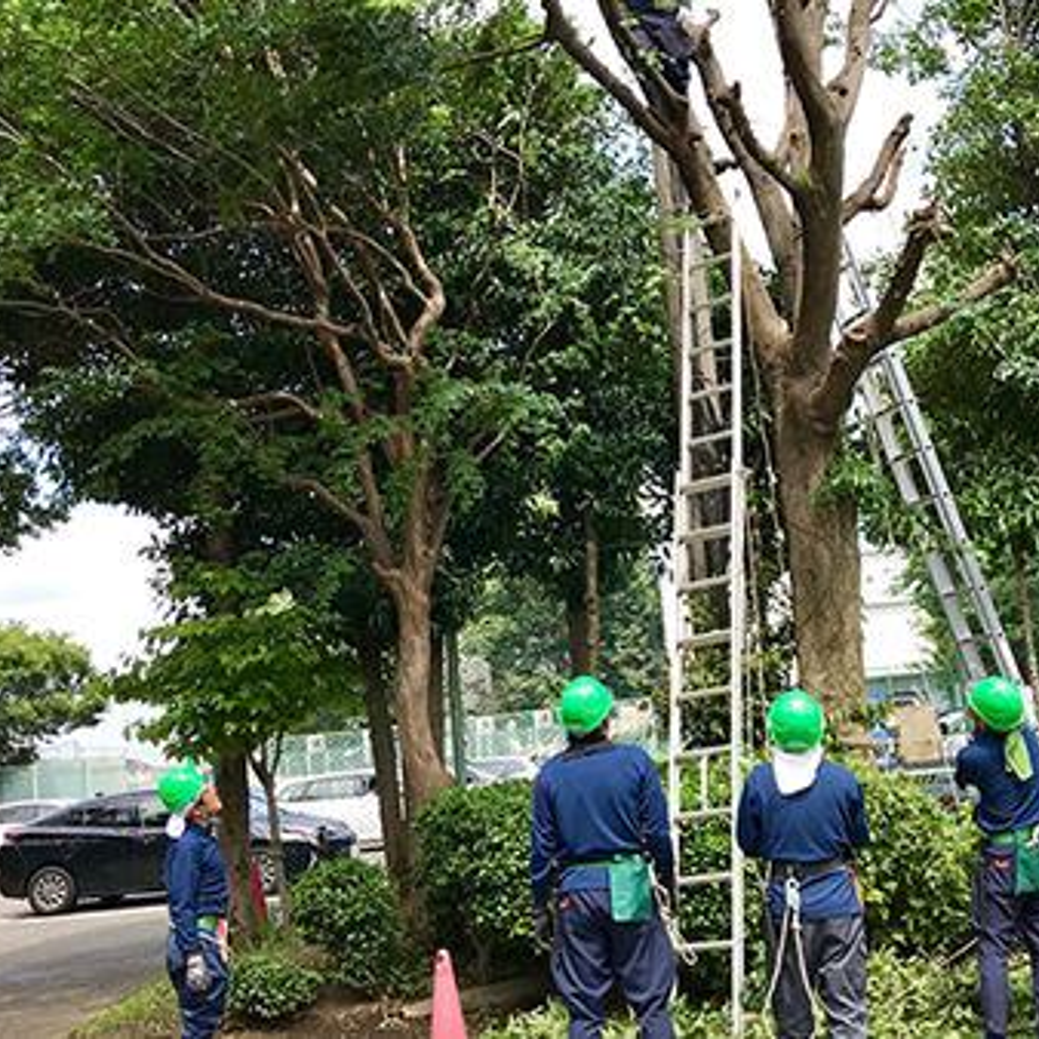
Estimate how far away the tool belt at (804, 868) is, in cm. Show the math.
Opposite edges: (770, 871), (847, 866)
True span ≈ 33.9 cm
Apparent span = √((847 - 770)² + (871 - 866)²) = 77 px
Focal length ≈ 1230 px
Depth = focal length · true span / apparent span = 1230 · 33.9 / 77 = 541.5 cm
